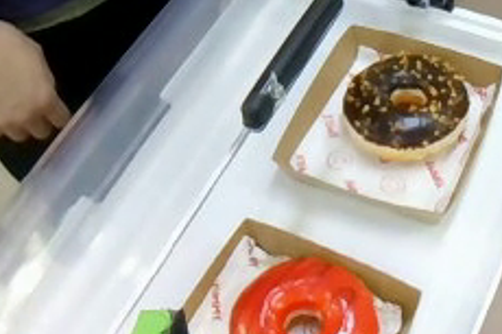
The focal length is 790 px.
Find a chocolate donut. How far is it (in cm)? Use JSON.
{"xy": [407, 103], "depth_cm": 58.3}
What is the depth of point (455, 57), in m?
0.617
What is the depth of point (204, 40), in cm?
62.0
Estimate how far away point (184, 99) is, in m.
0.606
